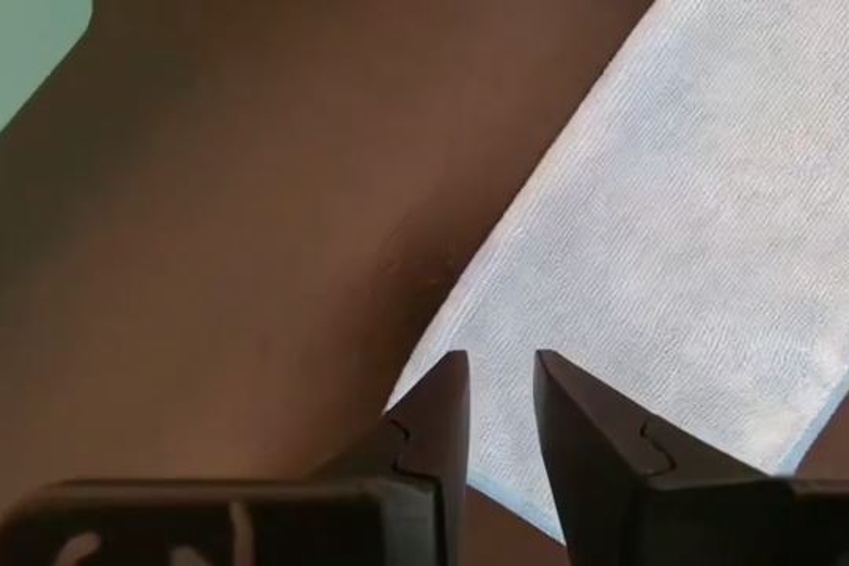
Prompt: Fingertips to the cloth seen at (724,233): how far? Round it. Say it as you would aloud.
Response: Thirteen centimetres

